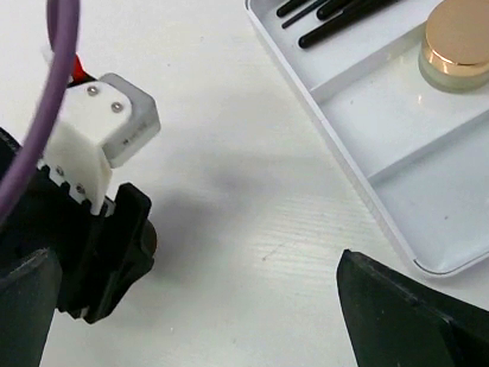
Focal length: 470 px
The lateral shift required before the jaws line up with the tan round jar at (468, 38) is 18 cm to the right.
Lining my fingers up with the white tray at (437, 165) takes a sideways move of 18 cm to the right.
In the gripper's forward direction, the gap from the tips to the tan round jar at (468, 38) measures 20 cm.
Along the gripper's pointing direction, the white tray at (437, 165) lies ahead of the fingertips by 16 cm.
